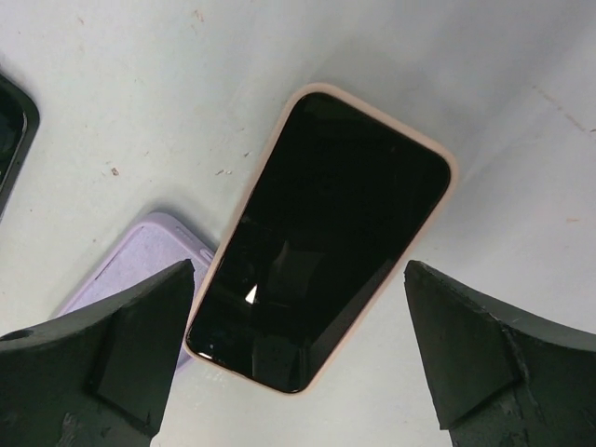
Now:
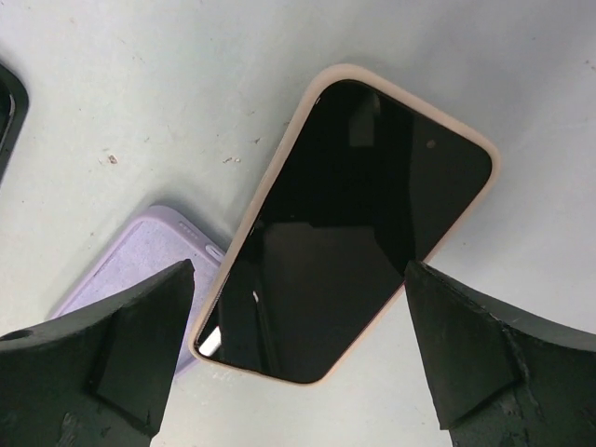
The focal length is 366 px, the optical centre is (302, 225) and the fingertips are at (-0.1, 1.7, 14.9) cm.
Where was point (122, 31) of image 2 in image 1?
[126, 56]
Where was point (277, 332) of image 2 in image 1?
[264, 336]
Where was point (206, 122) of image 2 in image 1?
[200, 138]
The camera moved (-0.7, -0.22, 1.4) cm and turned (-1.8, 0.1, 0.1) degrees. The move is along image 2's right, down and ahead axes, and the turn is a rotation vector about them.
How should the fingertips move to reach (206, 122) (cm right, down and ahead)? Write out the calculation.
Match in image 1: (200, 138)
Lens distortion: small
Corrected for the turn = (200, 138) rotated by (1.8, -0.1, -0.1) degrees = (198, 126)
Parallax in x = 198 - 206 = -8 px, too small to triangulate
Depth ≈ 15.2 cm
Right of the camera = (x - centre x) × depth / focal length = (206 - 302) × 15.2 / 366 = -4.0 cm
Down from the camera = (y - centre y) × depth / focal length = (122 - 225) × 15.2 / 366 = -4.3 cm
Offset = (right, down, depth) - fingertips = (-4.0, -4.3, 15.2) - (-0.1, 1.7, 14.9) = (-3.9, -6.0, 0.3) cm
Between the fingers? no
